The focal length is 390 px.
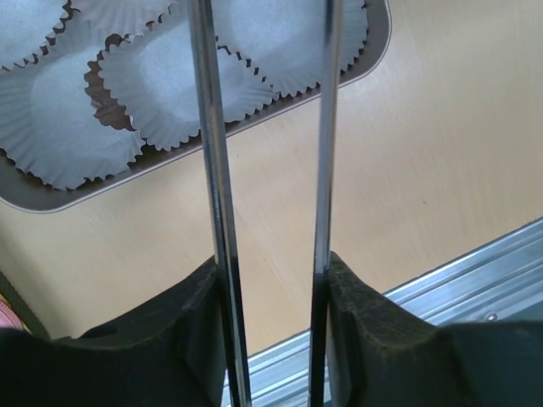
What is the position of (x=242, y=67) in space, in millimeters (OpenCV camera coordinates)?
(-13, -64, 184)

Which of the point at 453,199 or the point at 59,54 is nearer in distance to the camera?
the point at 59,54

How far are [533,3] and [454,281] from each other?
200 mm

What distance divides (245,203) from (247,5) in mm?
113

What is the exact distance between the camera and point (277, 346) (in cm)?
30.9

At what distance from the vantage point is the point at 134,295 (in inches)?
10.52

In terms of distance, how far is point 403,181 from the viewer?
10.21 inches

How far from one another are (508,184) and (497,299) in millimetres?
112

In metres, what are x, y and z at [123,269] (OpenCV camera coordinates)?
(-0.096, 0.043, 0.257)

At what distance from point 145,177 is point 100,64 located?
7.1 cm

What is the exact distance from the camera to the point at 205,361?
9.9 centimetres

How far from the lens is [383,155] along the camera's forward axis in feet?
0.816

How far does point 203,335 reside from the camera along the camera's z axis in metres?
0.096

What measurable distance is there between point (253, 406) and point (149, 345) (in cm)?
31.2

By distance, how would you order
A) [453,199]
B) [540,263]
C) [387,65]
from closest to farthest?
[387,65]
[453,199]
[540,263]

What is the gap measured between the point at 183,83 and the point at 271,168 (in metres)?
0.075

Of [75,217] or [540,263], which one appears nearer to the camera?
[75,217]

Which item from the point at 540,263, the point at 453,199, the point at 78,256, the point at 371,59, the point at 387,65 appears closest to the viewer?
the point at 371,59

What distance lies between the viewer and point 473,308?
322mm

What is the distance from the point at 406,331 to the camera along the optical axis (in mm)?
70

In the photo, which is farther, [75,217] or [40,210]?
[75,217]

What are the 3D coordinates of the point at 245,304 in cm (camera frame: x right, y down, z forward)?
(-1.9, 7.4, 28.5)

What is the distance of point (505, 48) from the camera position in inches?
9.00
